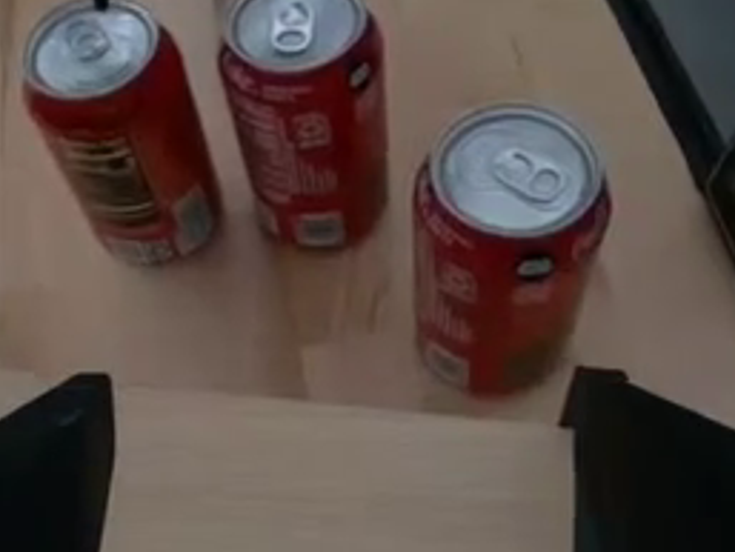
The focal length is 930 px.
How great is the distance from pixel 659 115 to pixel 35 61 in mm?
298

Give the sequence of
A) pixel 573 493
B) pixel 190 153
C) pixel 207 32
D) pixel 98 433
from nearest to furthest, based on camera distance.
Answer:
pixel 98 433 < pixel 573 493 < pixel 190 153 < pixel 207 32

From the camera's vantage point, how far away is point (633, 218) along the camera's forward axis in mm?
443

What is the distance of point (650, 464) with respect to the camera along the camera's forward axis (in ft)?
0.30

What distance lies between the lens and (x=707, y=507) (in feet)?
0.28

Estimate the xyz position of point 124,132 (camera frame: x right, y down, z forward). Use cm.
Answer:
(-9.6, -5.6, 35.6)

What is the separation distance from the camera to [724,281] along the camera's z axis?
0.42 metres

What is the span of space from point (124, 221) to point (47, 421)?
328 mm

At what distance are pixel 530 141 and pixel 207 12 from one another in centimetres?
27.7

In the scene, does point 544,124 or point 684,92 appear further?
point 684,92

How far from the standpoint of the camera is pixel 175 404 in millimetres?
250

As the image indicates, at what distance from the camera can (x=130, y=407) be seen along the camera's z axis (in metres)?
0.25

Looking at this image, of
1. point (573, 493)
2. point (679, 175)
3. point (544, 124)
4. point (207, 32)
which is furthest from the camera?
point (207, 32)

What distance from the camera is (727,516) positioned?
0.08 metres

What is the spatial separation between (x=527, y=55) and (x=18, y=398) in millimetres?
337

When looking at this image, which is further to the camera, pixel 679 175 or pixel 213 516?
pixel 679 175

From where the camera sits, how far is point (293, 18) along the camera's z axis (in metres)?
0.35

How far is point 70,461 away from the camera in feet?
0.28

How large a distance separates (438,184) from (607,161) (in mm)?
176

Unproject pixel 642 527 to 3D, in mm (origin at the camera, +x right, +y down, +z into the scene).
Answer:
(27, 25, 95)

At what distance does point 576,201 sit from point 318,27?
0.12 metres

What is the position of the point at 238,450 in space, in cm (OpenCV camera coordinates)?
(-3.4, 4.6, 24.3)
